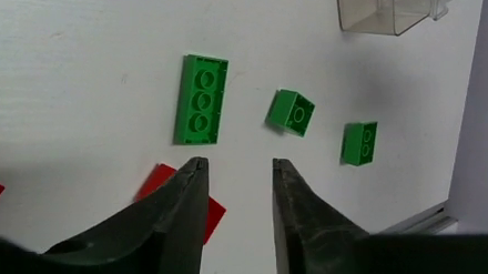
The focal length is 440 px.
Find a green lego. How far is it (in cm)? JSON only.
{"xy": [201, 100], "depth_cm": 31.8}
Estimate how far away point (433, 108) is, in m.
0.644
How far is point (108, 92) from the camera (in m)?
0.272
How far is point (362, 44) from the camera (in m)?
0.473
